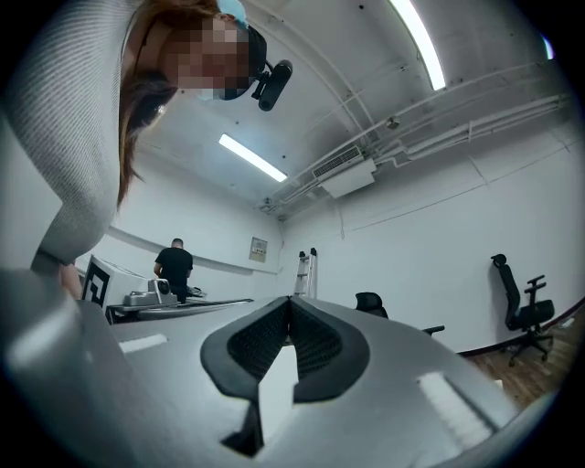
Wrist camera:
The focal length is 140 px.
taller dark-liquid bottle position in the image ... not found
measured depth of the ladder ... 2.75 m
